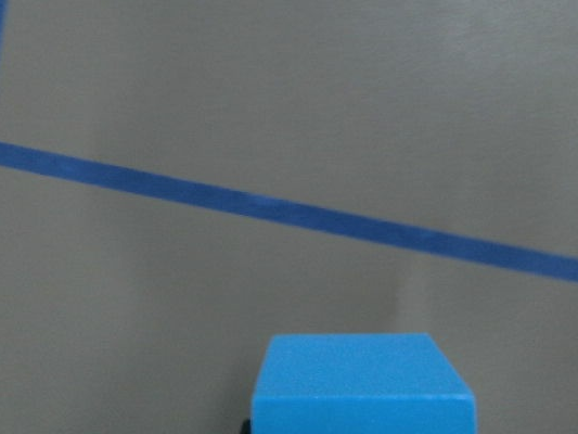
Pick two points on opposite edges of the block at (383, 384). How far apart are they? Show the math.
Physical size ~ 5.3 cm
Endpoints: (256, 384), (465, 384)
Size in pixels = 465 - 256 = 209 px
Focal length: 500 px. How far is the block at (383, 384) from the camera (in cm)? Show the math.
Depth = focal length * physical size / size in pixels = 500 * 5.3 / 209 = 12.7 cm
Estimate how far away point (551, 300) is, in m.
0.209
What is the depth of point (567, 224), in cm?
20.9
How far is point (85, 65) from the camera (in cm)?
21.5
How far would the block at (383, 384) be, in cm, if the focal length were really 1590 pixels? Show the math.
Depth = focal length * physical size / size in pixels = 1590 * 5.3 / 209 = 40.3 cm
